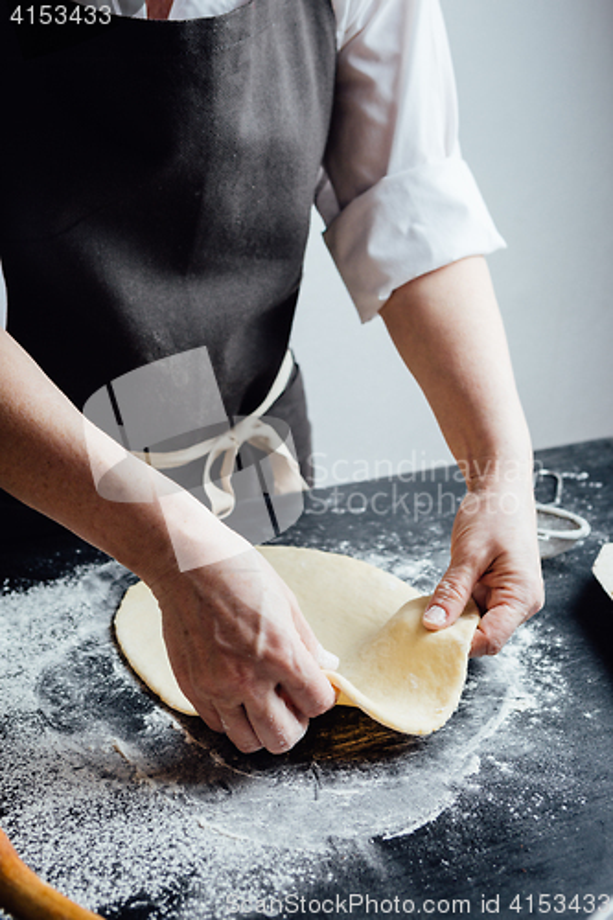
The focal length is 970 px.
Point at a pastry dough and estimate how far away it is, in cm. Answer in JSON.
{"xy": [343, 628], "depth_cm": 82.5}
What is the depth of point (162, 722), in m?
0.718
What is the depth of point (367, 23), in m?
0.862
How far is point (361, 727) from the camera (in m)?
0.717
